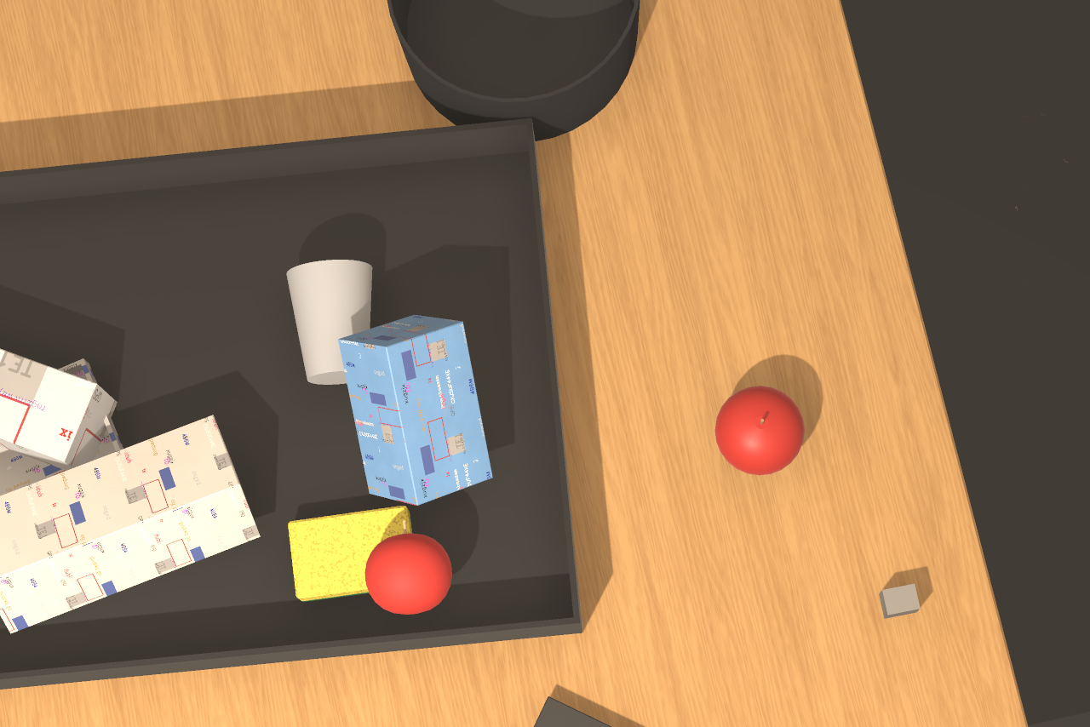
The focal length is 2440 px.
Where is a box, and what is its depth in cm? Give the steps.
Position in the image: (415, 409)
Edges: (398, 320), (434, 499)
Span in pixels = √((434 − 398)² + (499 − 320)²) = 183 px
Physical span ≈ 14.1 cm
Distance from the camera = focal length × physical span / span in pixels = 2440 × 14.1 / 183 = 188.0 cm
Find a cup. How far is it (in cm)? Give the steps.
Position in the image: (329, 312)
Edges: (329, 260), (329, 384)
Span in pixels = 384 − 260 = 124 px
Physical span ≈ 9.8 cm
Distance from the camera = focal length × physical span / span in pixels = 2440 × 9.8 / 124 = 192.8 cm
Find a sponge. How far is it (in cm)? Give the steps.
Position in the image: (340, 550)
Edges: (347, 514), (358, 593)
Span in pixels = √((358 − 347)² + (593 − 514)²) = 80 px
Physical span ≈ 6.3 cm
Distance from the camera = focal length × physical span / span in pixels = 2440 × 6.3 / 80 = 192.2 cm
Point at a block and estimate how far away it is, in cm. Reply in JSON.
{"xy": [899, 601], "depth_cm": 187.7}
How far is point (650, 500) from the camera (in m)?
1.928
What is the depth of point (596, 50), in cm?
200.4
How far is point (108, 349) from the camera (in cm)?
196.8
